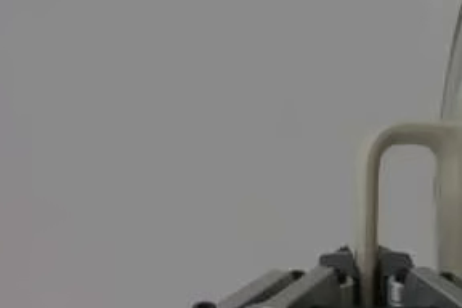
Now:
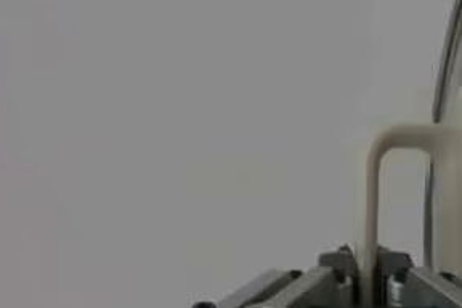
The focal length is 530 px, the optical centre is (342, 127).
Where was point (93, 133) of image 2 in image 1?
[129, 114]
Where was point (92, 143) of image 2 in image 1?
[127, 124]
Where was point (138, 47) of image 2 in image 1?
[179, 31]
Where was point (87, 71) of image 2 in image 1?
[127, 52]
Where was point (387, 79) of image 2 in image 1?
[422, 76]
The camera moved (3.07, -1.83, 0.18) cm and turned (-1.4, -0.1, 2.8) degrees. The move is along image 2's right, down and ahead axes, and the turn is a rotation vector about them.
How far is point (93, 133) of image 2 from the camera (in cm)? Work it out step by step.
Match in image 1: (129, 114)
Lens distortion: small
Corrected for the turn = (129, 114) rotated by (1.4, 0.1, -2.8) degrees = (129, 111)
Disparity in x = 129 - 93 = 36 px
Pixels from centre = 129 - 342 = -213 px
Depth = (focal length * move right - pixels from centre * move ahead) / disparity = (530 * 3.07 - (-213) * 0.18) / 36 = (1627.1 - (-38.34)) / 36 = 1665.44 / 36 = 46.3 cm
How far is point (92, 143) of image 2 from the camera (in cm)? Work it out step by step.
Match in image 1: (127, 124)
Lens distortion: small
Corrected for the turn = (127, 124) rotated by (1.4, 0.1, -2.8) degrees = (128, 122)
Disparity in x = 128 - 92 = 36 px
Pixels from centre = 128 - 342 = -214 px
Depth = (focal length * move right - pixels from centre * move ahead) / disparity = (530 * 3.07 - (-214) * 0.18) / 36 = (1627.1 - (-38.52)) / 36 = 1665.62 / 36 = 46.3 cm
